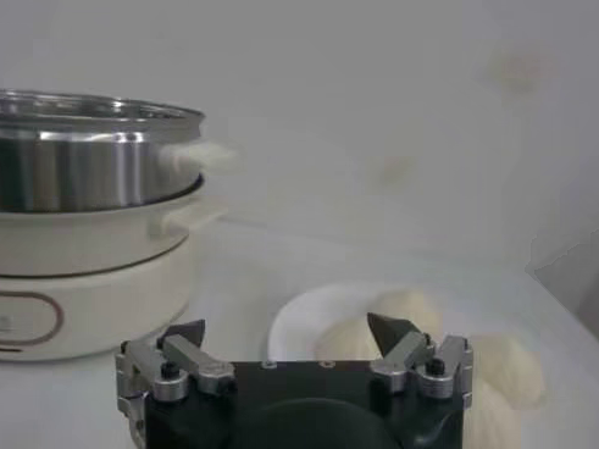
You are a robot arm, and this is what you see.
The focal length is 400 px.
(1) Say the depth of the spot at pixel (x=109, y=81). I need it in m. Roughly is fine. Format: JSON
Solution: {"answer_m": 0.72}
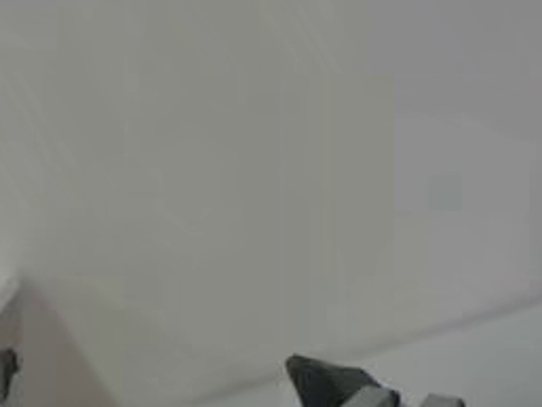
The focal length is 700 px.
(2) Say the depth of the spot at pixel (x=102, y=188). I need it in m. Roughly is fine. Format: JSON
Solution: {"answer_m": 0.67}
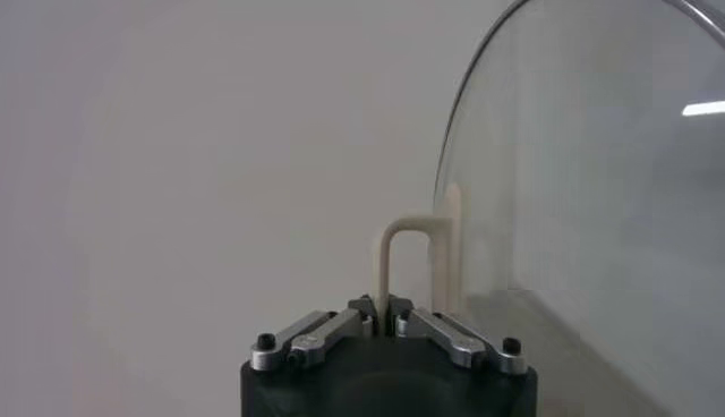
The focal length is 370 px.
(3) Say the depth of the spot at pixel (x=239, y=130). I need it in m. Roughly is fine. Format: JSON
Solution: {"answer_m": 0.53}
